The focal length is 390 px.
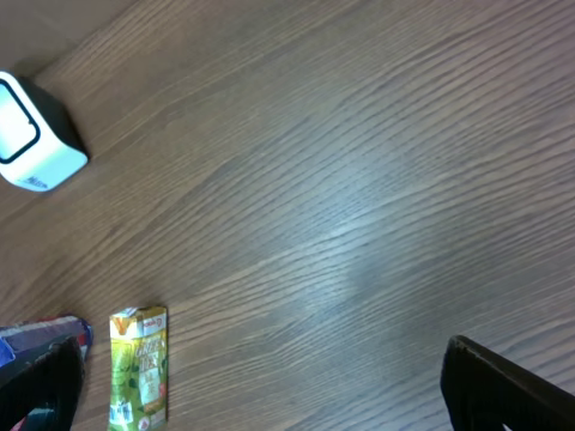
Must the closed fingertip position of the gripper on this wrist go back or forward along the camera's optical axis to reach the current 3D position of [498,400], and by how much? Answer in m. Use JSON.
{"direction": "back", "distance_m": 0.018}

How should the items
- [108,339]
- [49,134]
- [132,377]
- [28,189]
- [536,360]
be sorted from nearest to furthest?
[536,360] → [132,377] → [49,134] → [108,339] → [28,189]

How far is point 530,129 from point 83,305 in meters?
0.533

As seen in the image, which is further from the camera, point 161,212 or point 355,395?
point 161,212

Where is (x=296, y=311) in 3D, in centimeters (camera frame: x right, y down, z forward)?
(0.9, 10.2, 41.5)

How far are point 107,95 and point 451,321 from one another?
1.578ft

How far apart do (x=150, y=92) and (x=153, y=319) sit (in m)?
0.276

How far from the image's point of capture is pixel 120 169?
477 mm

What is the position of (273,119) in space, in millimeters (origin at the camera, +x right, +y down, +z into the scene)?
(-16, -108, 437)

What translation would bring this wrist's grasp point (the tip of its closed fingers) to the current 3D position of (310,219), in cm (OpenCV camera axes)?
(3.1, -3.0, 32.4)

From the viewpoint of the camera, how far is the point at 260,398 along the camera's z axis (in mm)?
416

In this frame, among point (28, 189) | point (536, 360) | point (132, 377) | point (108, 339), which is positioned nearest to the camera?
point (536, 360)

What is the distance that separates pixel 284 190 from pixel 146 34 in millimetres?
277

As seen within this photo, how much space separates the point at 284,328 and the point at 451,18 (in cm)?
36.3

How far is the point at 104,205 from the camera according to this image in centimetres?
47.8

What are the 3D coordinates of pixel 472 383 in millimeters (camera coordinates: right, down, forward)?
(39, 36, 85)

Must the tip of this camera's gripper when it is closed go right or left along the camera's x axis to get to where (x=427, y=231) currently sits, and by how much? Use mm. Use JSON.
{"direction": "right", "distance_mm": 143}

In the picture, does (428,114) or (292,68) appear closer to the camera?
(428,114)

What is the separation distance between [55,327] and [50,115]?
0.254 meters

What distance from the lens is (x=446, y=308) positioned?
0.383 meters

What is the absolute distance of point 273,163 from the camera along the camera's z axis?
0.433m

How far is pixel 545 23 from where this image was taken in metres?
0.384

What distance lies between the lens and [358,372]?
396 mm

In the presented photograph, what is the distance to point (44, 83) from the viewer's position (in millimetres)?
515

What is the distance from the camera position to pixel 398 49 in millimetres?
412

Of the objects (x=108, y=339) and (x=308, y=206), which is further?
(x=108, y=339)

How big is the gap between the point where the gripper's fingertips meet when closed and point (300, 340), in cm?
33.2
